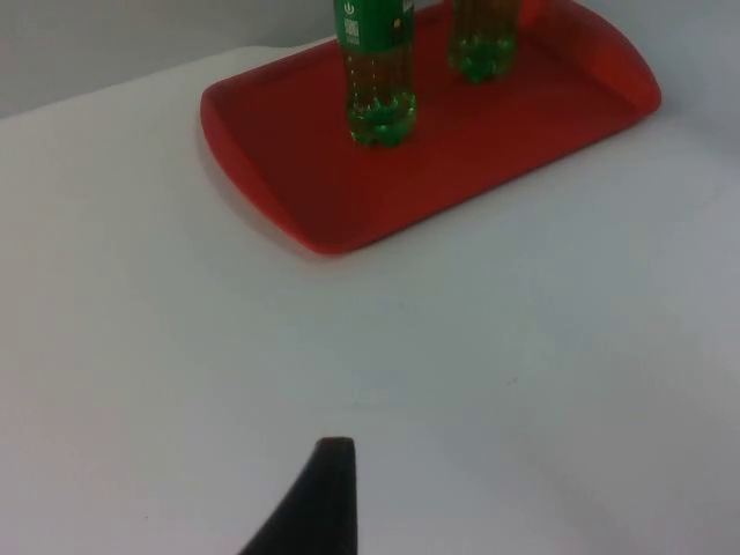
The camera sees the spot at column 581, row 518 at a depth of 402mm.
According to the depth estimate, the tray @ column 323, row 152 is 616mm from the camera.
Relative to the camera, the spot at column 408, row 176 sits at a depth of 590mm.
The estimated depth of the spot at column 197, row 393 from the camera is 469mm.
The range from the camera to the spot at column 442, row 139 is 620mm.
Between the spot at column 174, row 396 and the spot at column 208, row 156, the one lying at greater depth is the spot at column 208, row 156.
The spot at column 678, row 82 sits 660mm from the camera.
